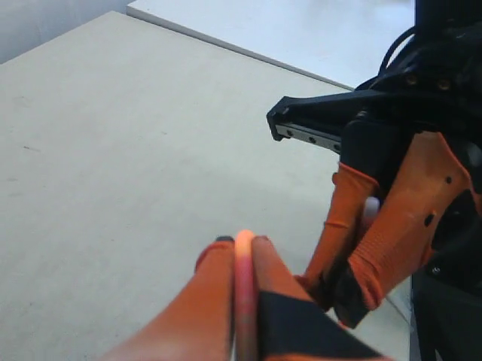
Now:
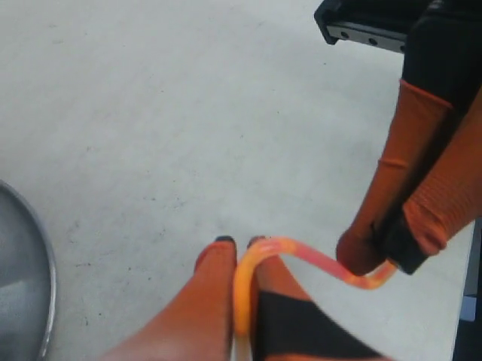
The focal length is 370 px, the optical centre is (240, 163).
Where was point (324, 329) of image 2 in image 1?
on the gripper
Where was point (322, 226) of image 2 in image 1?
out of view
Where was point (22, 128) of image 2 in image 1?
out of view
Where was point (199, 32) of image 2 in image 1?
[154, 183]
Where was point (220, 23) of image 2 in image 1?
[174, 175]
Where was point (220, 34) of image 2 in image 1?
[173, 185]
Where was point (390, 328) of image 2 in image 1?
out of view
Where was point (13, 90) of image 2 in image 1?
out of view
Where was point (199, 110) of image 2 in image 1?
[150, 257]
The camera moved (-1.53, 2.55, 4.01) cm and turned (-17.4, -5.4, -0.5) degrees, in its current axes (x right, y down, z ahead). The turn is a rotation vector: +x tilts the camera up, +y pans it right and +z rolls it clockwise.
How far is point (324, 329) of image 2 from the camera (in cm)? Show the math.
Same point in image 1: it moves with the camera, so can't triangulate
Estimated depth ≈ 6.9 cm
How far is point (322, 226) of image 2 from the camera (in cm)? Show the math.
Same point in image 1: out of view, so can't triangulate
Estimated depth ≈ 29.4 cm
